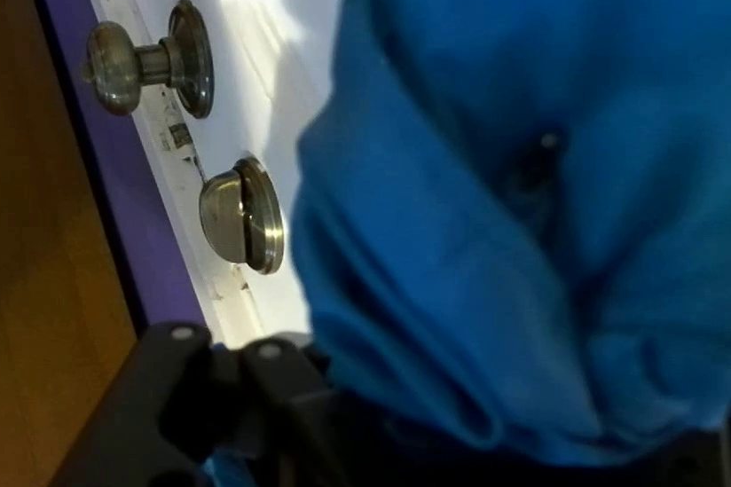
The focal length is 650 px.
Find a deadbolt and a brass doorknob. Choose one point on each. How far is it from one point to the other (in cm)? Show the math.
Deadbolt: at (239, 208), depth ~ 34.0 cm
Brass doorknob: at (172, 64), depth ~ 38.4 cm
Difference across the image ~ 9.7 cm
Depth difference = 38.4 - 34.0 = 4.4 cm
Straight-line distance = sqrt(difference across the image**2 + depth difference**2) = sqrt(9.7**2 + 4.4**2) = 10.7 cm
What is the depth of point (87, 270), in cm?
77.4
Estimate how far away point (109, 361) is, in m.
0.721
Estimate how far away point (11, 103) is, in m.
0.885
